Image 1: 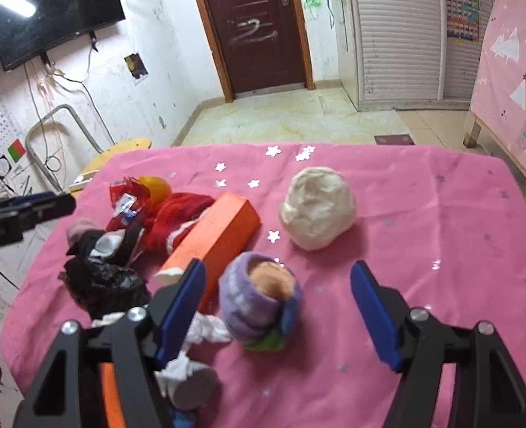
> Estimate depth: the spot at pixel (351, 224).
In camera coordinates, the spot at pixel (351, 224) has a depth of 171 millimeters.
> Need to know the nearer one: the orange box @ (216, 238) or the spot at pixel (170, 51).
Of the orange box @ (216, 238) and the spot at pixel (170, 51), the camera is closer to the orange box @ (216, 238).
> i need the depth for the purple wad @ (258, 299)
The camera sees the purple wad @ (258, 299) at a depth of 119 millimeters.
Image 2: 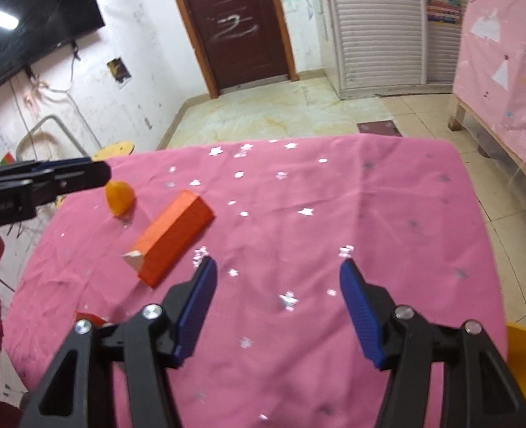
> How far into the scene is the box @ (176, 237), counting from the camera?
The camera's distance to the box @ (176, 237) comes out to 210 millimeters.
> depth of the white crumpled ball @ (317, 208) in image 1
The range from the camera to the white crumpled ball @ (317, 208) in image 1 is 165 millimeters.
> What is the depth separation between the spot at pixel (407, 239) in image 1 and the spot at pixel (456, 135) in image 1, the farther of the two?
The depth gap between the spot at pixel (407, 239) in image 1 and the farther spot at pixel (456, 135) in image 1 is 1161 millimeters.
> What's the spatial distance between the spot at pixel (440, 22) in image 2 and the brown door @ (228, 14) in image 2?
From the spot at pixel (440, 22) in image 2 to the brown door @ (228, 14) in image 2 it is 1821 millimeters.
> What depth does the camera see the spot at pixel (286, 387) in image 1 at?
The z-distance from the camera to the spot at pixel (286, 387) in image 1 is 119 millimeters.
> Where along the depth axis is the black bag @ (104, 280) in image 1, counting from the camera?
Along the camera's viewing axis, the black bag @ (104, 280) in image 1 is 147 millimeters out.
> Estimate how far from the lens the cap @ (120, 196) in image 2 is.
Seen from the camera, the cap @ (120, 196) in image 2 lies at a depth of 260 millimeters.
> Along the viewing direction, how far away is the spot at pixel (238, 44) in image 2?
The camera sees the spot at pixel (238, 44) in image 2 at a depth of 1972 millimeters.
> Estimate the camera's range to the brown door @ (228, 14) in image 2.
The brown door @ (228, 14) in image 2 is at a depth of 1740 millimeters.
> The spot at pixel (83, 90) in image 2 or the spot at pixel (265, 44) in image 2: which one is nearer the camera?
Weighing the spot at pixel (83, 90) in image 2 against the spot at pixel (265, 44) in image 2 for camera distance, the nearer is the spot at pixel (83, 90) in image 2.
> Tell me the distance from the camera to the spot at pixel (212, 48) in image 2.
The camera is separated from the spot at pixel (212, 48) in image 2 by 1991 millimeters.
